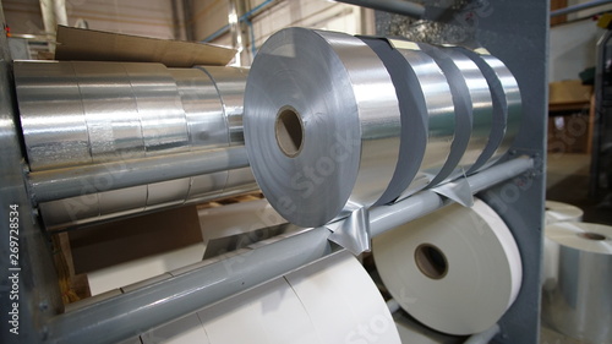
Prompt: What's the camera's distance to the paper roll core at (289,131)?
Response: 74.7 cm

Prompt: What's the camera's distance to pixel (85,152)?
Response: 80.0 cm

Prompt: What's the camera's distance to pixel (447,113)?
Response: 73.9 cm

Prompt: What's the camera's distance to pixel (74,125)?
Response: 78.2 cm

Prompt: What's the camera's distance to pixel (311,272)?
Response: 85.1 cm

Prompt: Taking depth into account, what's the distance between the paper roll core at (289,131) and pixel (311,272)?
Response: 31.4 cm

